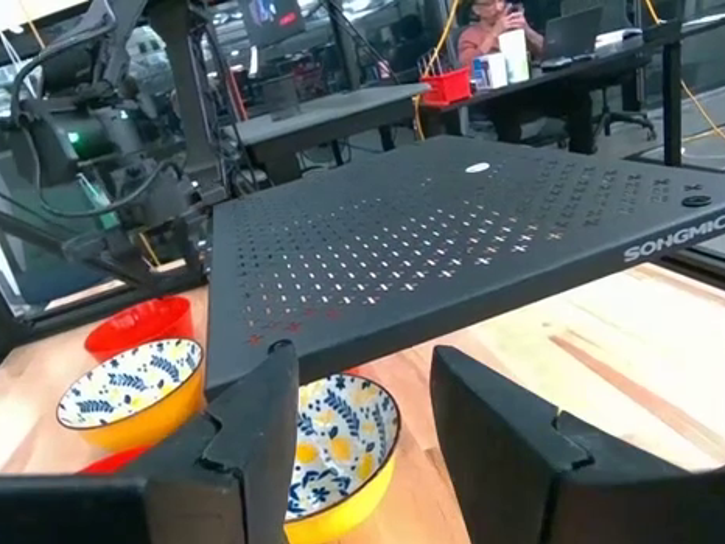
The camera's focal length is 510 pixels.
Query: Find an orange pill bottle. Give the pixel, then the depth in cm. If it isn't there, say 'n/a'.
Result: n/a
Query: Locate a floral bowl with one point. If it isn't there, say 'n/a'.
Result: (344, 443)
